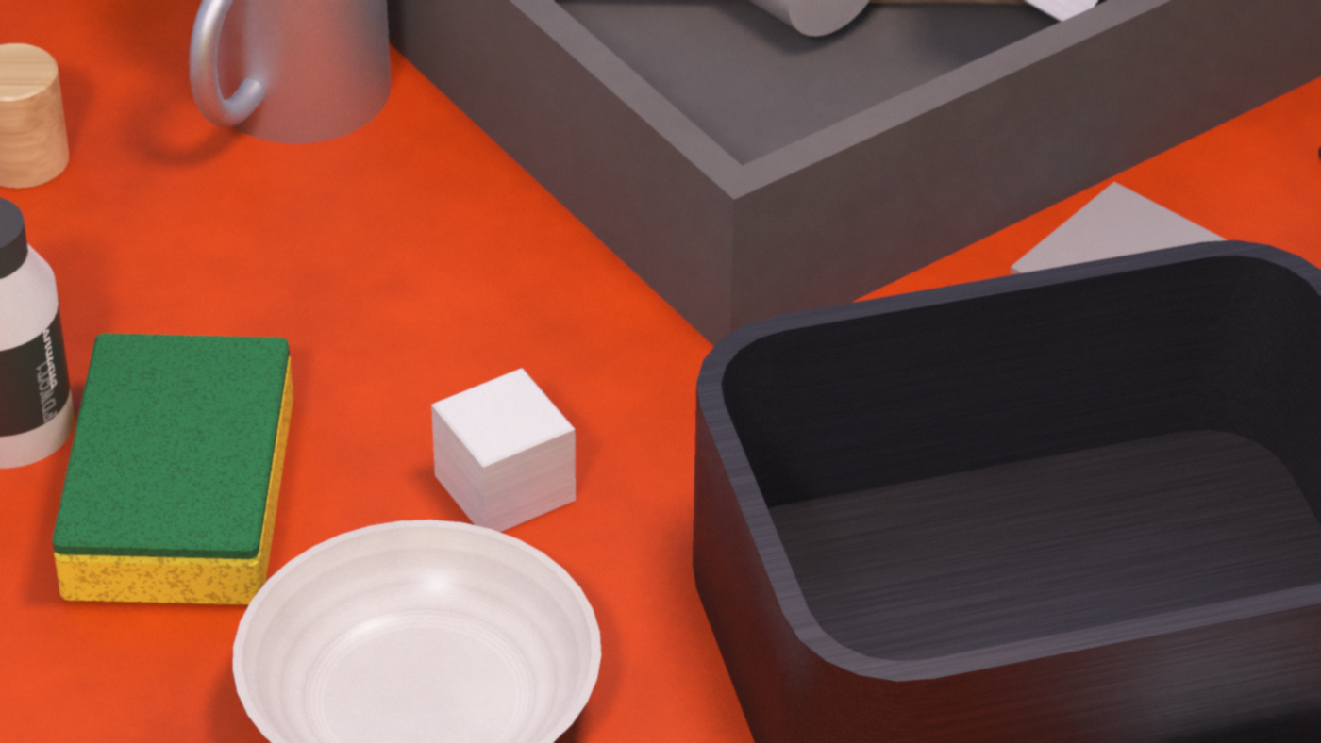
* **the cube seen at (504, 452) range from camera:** 46.6 in
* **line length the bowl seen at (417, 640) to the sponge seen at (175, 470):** 4.0 in
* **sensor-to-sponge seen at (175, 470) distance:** 46.7 in
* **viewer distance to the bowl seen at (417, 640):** 45.8 in
